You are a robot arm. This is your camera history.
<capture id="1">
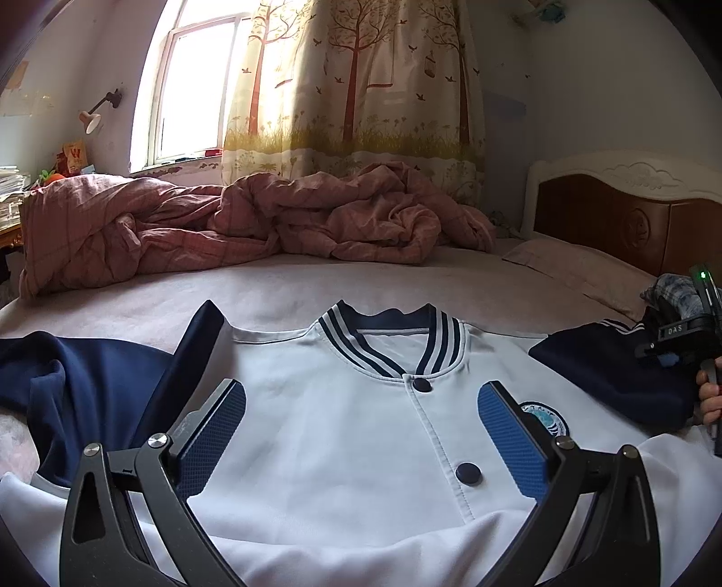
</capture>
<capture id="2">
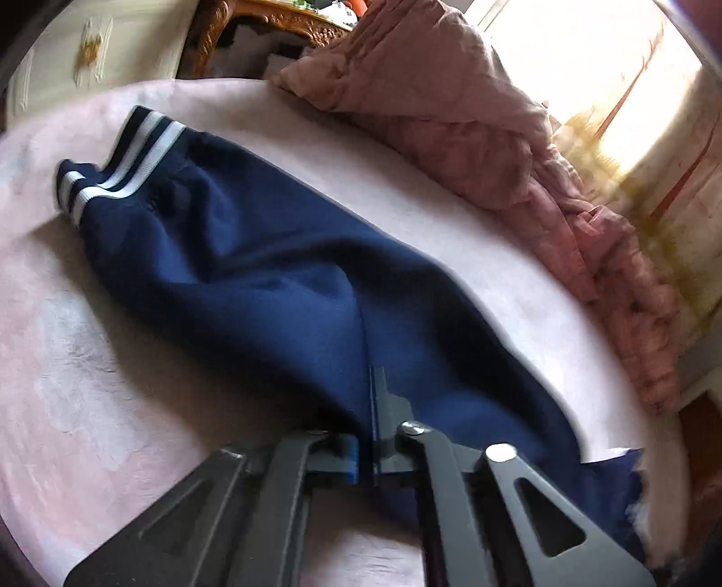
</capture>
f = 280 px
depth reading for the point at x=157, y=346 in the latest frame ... 8.7 centimetres
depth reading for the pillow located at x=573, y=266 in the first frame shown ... 57.2 centimetres
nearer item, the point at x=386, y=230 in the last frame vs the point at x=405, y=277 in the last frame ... the point at x=405, y=277 in the last frame
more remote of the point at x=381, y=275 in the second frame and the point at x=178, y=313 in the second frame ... the point at x=381, y=275 in the second frame
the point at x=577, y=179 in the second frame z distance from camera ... 45.7 centimetres
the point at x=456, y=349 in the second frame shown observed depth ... 14.9 centimetres
